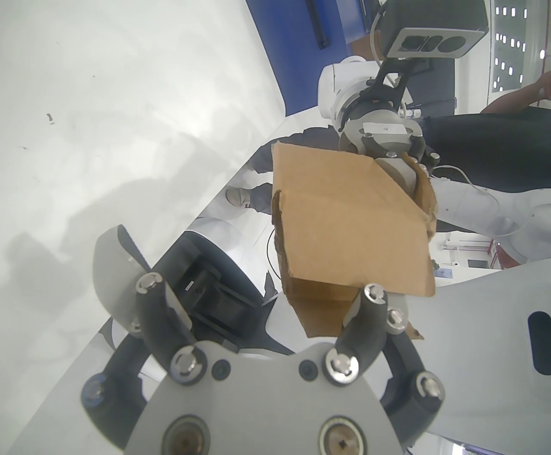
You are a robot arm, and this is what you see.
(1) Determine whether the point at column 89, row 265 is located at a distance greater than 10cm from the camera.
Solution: Yes
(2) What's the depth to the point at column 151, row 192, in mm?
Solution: 300mm
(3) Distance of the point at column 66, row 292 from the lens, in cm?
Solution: 22.0cm
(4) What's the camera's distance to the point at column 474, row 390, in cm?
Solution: 21.3cm
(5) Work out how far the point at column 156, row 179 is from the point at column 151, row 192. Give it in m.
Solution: 0.021m
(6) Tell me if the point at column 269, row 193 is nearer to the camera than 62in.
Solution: Yes
